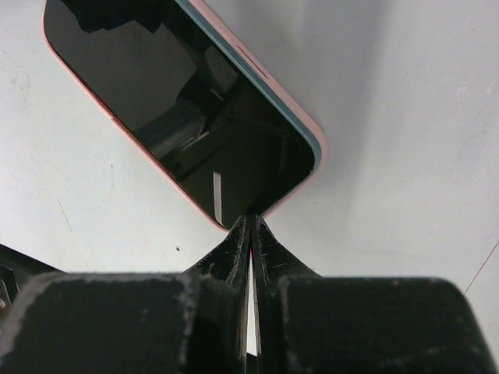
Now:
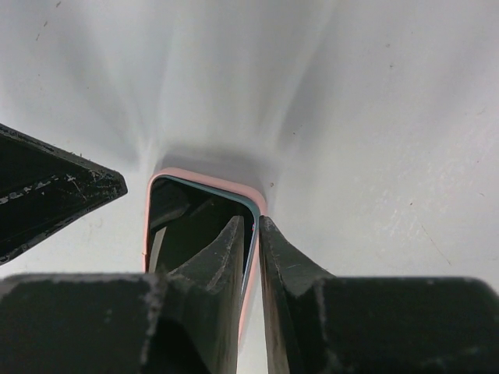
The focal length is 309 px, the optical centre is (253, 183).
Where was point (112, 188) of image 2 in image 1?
moved
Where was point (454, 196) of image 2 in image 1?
out of view
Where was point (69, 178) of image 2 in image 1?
out of view
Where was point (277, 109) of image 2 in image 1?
out of view
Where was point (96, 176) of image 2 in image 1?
out of view
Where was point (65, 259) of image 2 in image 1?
[21, 143]
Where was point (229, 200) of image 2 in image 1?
moved
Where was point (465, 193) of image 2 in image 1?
out of view
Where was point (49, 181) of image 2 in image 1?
out of view
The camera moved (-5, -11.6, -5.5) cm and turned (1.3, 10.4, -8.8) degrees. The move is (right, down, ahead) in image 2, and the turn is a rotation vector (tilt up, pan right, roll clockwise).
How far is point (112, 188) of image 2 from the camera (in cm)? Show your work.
Same point in image 1: it moved, so can't triangulate
Depth by eye ≈ 17.3 cm
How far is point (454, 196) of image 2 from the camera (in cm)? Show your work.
Same point in image 1: out of view, so can't triangulate
Depth by eye ≈ 16.2 cm
